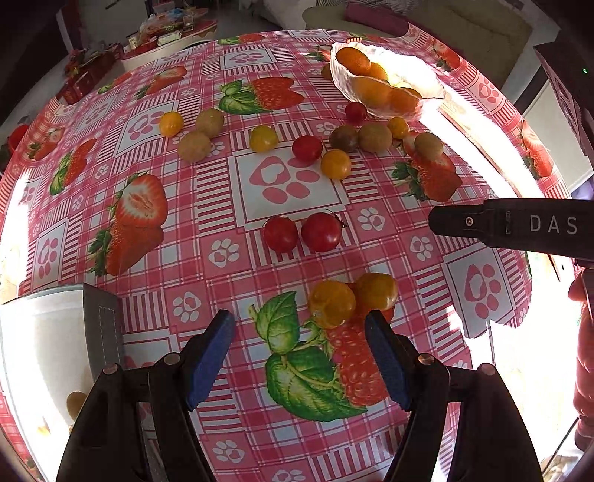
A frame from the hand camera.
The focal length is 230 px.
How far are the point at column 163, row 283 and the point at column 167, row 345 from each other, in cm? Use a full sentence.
As the crow flies, the point at column 163, row 283 to the point at column 167, row 345 is 4 cm.
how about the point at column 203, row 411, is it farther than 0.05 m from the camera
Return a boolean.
true
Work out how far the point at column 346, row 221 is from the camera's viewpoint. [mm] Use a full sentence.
The distance between the lens and the point at column 346, row 221 is 146 mm.
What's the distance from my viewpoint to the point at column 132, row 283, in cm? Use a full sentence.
Along the camera's viewing axis, the point at column 132, row 283 is 12 cm out.
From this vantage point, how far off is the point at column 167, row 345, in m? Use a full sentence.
The z-distance from the camera to the point at column 167, row 345 is 0.11 m.
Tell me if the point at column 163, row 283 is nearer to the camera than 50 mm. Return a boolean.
false
